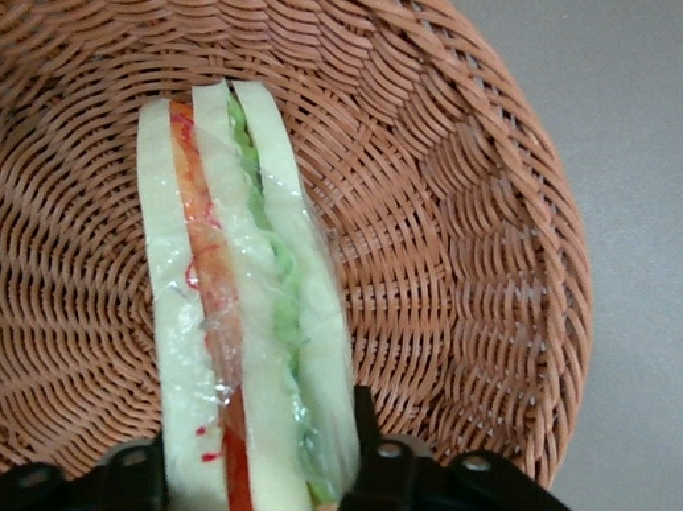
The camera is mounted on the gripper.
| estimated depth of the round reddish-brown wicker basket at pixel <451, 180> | 19.6 cm. |
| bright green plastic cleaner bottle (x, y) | Not visible. |
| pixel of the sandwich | <239, 313> |
